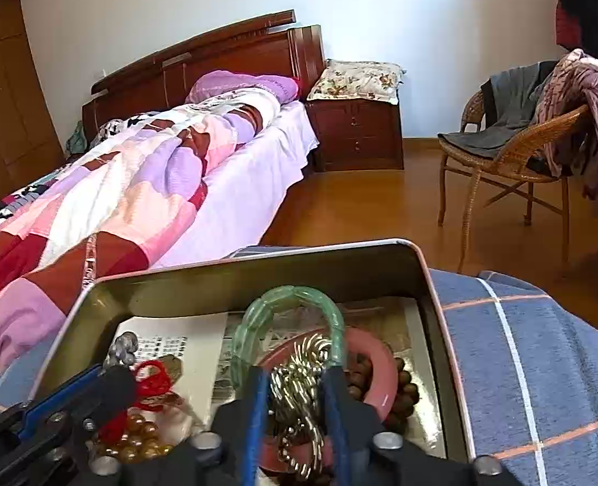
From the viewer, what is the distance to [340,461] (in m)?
0.069

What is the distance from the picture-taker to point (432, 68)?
180.8cm

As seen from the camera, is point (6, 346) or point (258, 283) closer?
point (258, 283)

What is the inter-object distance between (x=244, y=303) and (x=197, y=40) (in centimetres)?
236.7

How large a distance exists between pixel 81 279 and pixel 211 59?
197.1cm

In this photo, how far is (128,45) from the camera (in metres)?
2.108

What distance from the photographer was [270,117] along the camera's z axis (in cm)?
143.8

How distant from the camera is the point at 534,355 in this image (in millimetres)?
135

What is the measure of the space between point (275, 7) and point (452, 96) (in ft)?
4.174

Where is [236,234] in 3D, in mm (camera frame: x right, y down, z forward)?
(-188, -26, 1004)

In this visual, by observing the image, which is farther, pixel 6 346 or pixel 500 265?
pixel 500 265

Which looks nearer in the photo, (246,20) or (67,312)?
(67,312)

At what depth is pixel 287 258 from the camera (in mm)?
168

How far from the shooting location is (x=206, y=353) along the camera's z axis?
181mm

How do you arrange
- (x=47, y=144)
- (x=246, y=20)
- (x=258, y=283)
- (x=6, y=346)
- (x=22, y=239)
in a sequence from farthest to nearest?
(x=47, y=144)
(x=246, y=20)
(x=22, y=239)
(x=6, y=346)
(x=258, y=283)

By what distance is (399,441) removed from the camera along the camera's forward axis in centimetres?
7.1

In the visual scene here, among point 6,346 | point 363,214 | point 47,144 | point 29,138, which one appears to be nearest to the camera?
point 6,346

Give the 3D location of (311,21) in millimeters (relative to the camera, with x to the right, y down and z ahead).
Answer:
(84, -1447, 1828)

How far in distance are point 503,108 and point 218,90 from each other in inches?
57.02

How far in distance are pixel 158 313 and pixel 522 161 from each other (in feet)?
3.074

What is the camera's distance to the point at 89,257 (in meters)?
0.494

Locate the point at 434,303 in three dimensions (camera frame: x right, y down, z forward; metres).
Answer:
(0.054, 0.023, 0.124)

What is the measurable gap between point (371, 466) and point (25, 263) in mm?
836
